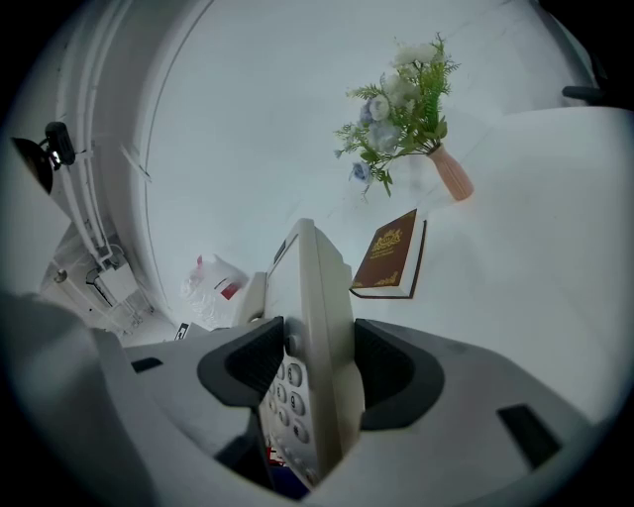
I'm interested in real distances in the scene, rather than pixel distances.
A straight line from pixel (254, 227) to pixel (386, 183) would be 0.549 m long.
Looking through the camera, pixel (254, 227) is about 0.630 m away.
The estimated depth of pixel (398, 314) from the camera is 0.244 m.
